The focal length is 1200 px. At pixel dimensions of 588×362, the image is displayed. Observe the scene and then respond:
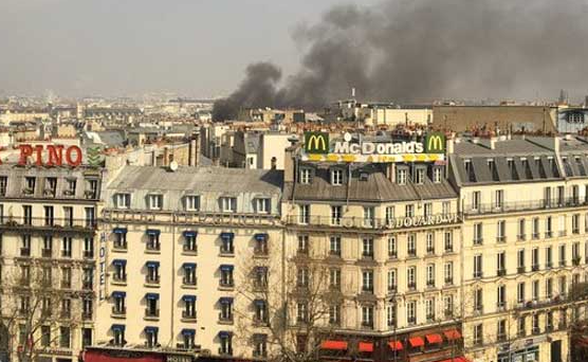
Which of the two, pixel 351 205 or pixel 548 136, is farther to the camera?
pixel 548 136

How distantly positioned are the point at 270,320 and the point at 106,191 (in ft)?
37.5

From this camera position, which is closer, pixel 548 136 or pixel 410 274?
pixel 410 274

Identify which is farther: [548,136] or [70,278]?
[548,136]

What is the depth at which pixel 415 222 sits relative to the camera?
202 ft

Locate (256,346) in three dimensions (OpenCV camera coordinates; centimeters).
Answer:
(-194, 855, 6192)

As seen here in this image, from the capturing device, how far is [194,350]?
6243 centimetres

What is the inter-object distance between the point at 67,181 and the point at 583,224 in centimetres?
2967

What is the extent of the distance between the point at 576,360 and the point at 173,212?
2535 cm

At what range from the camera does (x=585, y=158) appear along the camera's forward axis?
71.7 metres

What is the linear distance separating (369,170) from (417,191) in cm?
285

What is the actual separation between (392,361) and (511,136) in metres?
23.9

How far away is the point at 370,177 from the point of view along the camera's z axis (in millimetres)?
61793

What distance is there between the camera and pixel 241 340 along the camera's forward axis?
62.0 m

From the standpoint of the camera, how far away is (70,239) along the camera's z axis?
6411 centimetres

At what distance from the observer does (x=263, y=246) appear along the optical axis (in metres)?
61.9

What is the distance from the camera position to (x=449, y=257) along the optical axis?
63264mm

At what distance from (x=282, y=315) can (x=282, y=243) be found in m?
3.69

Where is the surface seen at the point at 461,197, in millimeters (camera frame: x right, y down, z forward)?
(9003, 880, 64378)

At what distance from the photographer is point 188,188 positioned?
64410 millimetres

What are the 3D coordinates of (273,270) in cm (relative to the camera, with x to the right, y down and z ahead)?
(-106, 460, 6179)
